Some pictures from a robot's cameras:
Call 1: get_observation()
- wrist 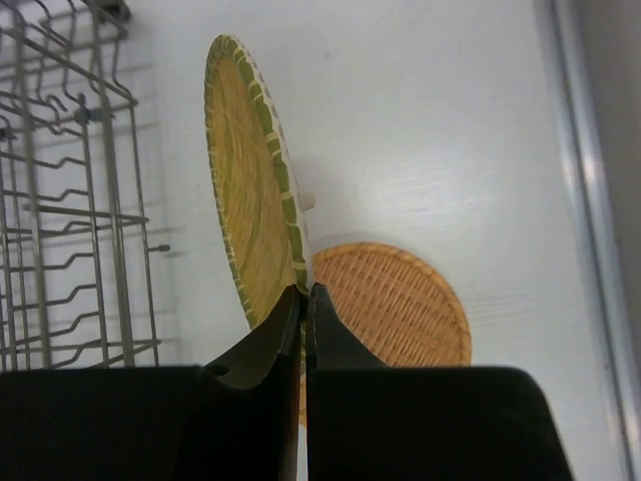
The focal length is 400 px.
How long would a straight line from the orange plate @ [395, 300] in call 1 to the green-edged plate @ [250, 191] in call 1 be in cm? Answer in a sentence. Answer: The segment joining the orange plate @ [395, 300] in call 1 and the green-edged plate @ [250, 191] in call 1 has a length of 20.0 cm.
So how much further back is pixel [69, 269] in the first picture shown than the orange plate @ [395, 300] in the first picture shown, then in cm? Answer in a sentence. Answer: The camera's distance to pixel [69, 269] in the first picture shown is greater than its distance to the orange plate @ [395, 300] in the first picture shown by 7.0 cm.
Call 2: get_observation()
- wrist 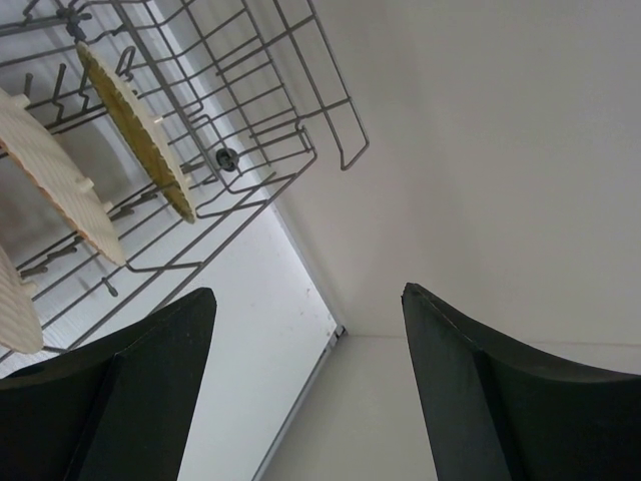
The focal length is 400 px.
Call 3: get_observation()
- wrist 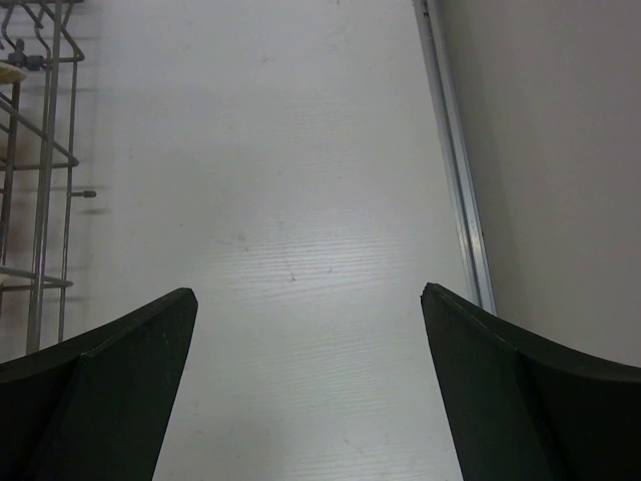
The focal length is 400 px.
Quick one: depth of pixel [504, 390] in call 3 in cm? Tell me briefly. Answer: The depth of pixel [504, 390] in call 3 is 8.2 cm.
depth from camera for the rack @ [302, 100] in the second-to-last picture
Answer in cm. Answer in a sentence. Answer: The rack @ [302, 100] in the second-to-last picture appears at a camera distance of 51.4 cm.
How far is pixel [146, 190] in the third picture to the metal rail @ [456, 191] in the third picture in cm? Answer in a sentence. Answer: The 3D distance between pixel [146, 190] in the third picture and the metal rail @ [456, 191] in the third picture comes to 33.0 cm.
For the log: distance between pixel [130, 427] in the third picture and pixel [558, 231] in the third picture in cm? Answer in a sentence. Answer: The distance separating pixel [130, 427] in the third picture and pixel [558, 231] in the third picture is roughly 35.4 cm.
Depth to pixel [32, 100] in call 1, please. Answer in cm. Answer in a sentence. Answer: The estimated depth of pixel [32, 100] in call 1 from the camera is 41.8 cm.
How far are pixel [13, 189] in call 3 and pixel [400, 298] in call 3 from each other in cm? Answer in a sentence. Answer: From pixel [13, 189] in call 3 to pixel [400, 298] in call 3 it is 39.5 cm.
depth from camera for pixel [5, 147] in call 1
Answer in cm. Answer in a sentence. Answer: Relative to the camera, pixel [5, 147] in call 1 sits at a depth of 41.5 cm.
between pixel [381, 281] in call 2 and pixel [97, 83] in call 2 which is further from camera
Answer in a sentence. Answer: Of pixel [381, 281] in call 2 and pixel [97, 83] in call 2, the one sitting further away is pixel [381, 281] in call 2.
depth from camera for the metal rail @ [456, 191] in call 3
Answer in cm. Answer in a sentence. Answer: The camera sees the metal rail @ [456, 191] in call 3 at a depth of 44.4 cm.
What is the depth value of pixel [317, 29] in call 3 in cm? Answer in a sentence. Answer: The photo places pixel [317, 29] in call 3 at a depth of 45.5 cm.
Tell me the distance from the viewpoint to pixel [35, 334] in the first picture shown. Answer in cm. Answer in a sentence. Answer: Looking through the camera, pixel [35, 334] in the first picture shown is about 41.3 cm away.
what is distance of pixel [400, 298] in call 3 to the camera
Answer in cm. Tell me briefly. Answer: The depth of pixel [400, 298] in call 3 is 39.8 cm.
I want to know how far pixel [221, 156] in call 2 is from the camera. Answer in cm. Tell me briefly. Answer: The depth at pixel [221, 156] in call 2 is 55.0 cm.
